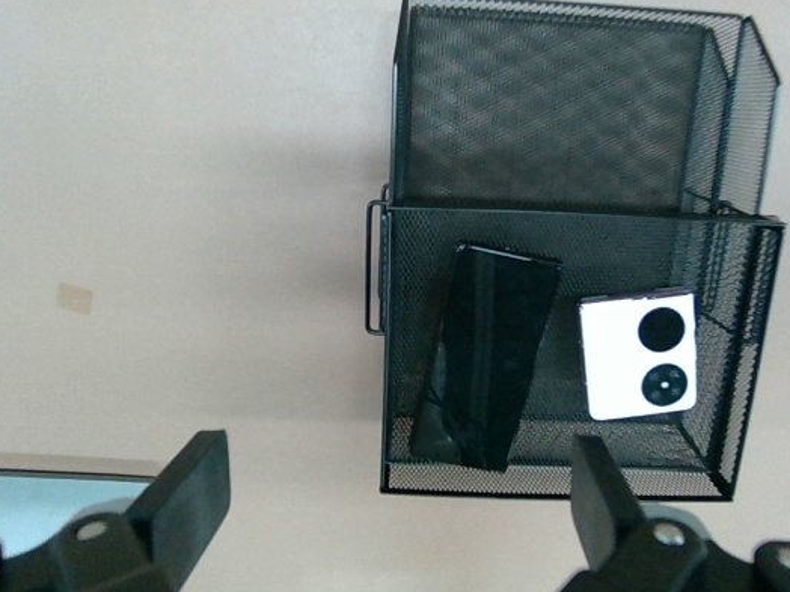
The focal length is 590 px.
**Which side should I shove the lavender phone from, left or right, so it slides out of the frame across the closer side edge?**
Left

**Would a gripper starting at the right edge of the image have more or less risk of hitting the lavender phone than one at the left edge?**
More

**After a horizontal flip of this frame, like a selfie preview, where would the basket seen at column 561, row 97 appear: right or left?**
Left

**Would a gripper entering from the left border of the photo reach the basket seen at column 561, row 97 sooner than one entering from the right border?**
No

